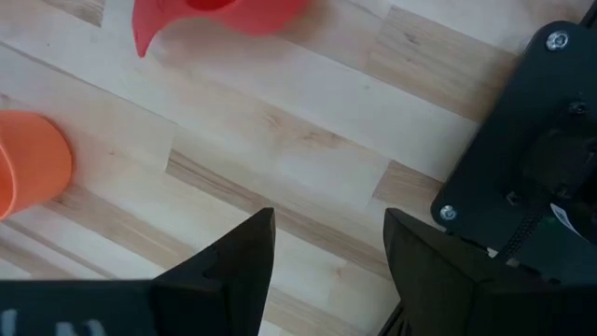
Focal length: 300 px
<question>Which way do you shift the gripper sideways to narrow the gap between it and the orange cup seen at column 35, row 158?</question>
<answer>Left.</answer>
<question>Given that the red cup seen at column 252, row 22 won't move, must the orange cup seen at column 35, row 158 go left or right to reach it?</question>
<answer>Right.</answer>
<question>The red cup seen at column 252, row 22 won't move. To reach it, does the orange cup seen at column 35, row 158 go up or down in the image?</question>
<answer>Up.</answer>
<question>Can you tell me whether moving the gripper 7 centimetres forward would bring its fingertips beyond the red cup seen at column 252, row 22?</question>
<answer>No.</answer>
